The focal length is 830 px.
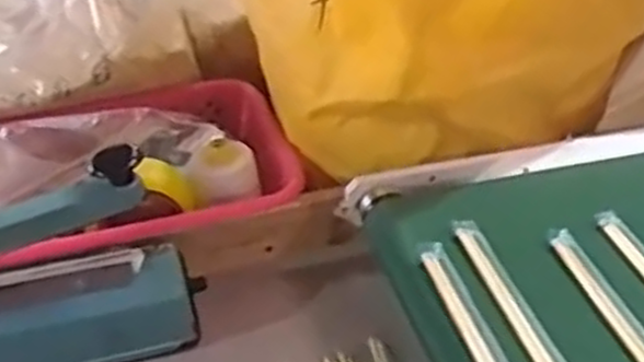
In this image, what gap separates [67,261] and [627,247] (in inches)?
18.05

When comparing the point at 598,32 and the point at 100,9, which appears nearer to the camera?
the point at 598,32

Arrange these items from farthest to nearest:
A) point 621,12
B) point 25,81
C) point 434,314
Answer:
point 25,81 → point 621,12 → point 434,314

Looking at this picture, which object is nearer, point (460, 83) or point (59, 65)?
point (460, 83)

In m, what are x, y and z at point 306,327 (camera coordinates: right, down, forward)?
(-0.014, 0.129, 0.727)

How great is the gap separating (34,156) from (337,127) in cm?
30.7

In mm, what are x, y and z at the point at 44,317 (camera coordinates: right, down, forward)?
(-224, 111, 670)

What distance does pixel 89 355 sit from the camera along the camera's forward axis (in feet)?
2.280

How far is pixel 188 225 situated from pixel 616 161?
0.392 m

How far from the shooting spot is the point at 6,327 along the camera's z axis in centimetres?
66.5

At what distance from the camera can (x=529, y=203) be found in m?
0.696

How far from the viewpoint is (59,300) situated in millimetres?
673

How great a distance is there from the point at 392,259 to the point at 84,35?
436 mm

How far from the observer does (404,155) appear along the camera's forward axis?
78.9 centimetres

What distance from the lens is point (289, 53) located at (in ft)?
2.637

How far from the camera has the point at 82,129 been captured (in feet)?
2.762

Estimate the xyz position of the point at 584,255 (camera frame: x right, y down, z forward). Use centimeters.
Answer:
(20.4, 5.8, 63.9)

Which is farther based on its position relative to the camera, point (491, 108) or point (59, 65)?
point (59, 65)

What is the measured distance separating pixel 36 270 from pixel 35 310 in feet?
0.127

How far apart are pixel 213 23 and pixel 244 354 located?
0.484 metres

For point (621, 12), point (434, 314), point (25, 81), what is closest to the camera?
point (434, 314)

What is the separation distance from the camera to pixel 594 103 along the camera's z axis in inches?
31.14

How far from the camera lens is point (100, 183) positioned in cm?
64.1
